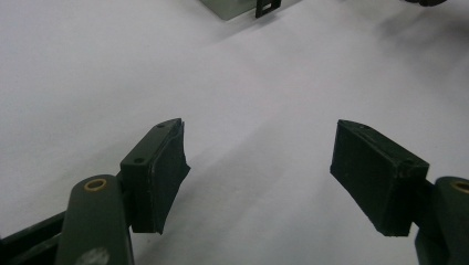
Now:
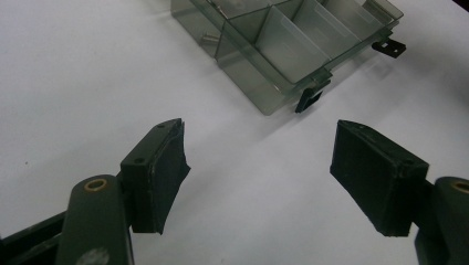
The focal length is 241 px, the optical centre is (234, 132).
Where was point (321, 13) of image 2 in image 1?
out of view
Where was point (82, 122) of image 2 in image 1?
[34, 23]
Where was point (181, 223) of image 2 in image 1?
[135, 105]
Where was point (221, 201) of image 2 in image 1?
[177, 89]
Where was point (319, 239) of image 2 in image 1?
[280, 122]
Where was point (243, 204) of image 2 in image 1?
[200, 92]
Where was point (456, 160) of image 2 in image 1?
[430, 65]
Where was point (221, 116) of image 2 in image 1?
[179, 22]
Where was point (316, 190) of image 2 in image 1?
[278, 83]
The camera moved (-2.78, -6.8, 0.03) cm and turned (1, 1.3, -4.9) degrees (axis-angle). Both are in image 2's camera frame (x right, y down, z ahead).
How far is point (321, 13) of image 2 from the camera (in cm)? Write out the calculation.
Same point in image 1: out of view, so can't triangulate
Depth by eye ≈ 20.7 cm
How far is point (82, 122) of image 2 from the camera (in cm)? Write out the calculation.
Same point in image 1: (34, 23)
Lens distortion: small
Without the rotation = (34, 23) rotated by (-1, -1.3, 4.9) degrees = (36, 9)
Parallax in y = 9 − 122 = -113 px
Pixels from centre = 9 − 132 = -123 px
Depth = (focal length × move down − pixels from centre × move ahead) / parallax = (241 × (-6.8) − (-123) × 0.03) / (-113) = (-1638.8 − (-3.69)) / (-113) = -1635.11 / (-113) = 14.5 cm
